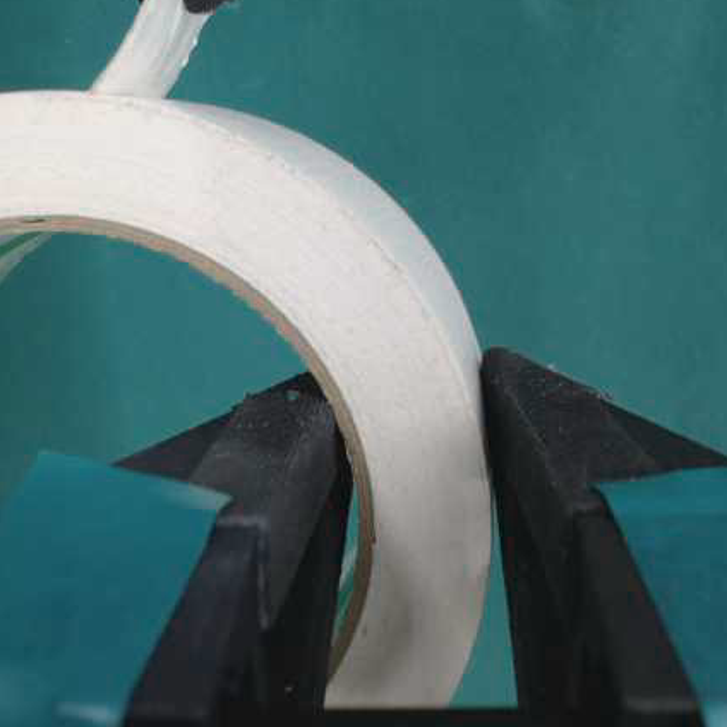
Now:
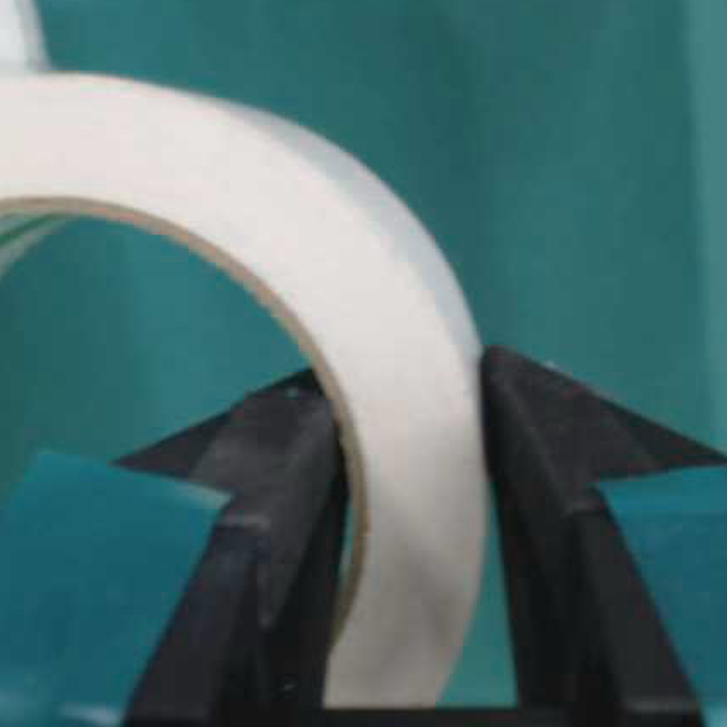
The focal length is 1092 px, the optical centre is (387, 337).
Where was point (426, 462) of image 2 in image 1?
moved
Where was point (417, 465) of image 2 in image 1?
moved
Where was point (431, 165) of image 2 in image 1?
[537, 206]
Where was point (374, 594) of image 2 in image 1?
moved
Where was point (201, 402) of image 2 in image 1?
hidden
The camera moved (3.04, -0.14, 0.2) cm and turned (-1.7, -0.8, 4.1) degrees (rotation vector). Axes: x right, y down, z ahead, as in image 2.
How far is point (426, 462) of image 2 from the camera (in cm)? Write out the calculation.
In image 1: it moved, so can't triangulate
Depth: about 13.3 cm
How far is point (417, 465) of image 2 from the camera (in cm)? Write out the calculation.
In image 1: it moved, so can't triangulate
Depth: about 13.3 cm
